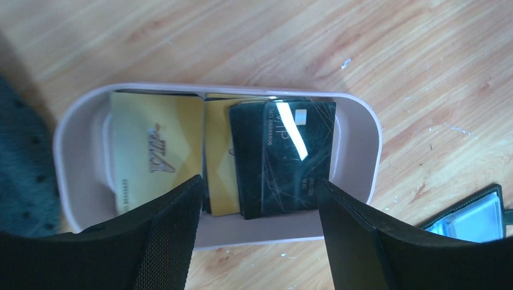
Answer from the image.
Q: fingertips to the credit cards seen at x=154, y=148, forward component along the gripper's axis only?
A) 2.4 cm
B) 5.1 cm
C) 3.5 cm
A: A
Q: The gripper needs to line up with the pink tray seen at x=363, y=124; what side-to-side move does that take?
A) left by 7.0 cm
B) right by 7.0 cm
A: B
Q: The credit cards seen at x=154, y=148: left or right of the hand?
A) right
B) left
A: B
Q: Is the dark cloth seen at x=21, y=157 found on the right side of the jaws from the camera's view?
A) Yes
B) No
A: B
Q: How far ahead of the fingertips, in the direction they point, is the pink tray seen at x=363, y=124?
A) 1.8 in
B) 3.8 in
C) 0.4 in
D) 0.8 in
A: A
